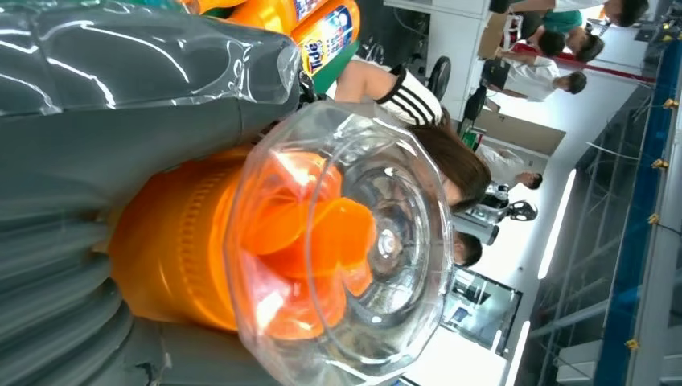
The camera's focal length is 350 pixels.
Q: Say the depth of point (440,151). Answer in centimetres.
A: Around 92 cm
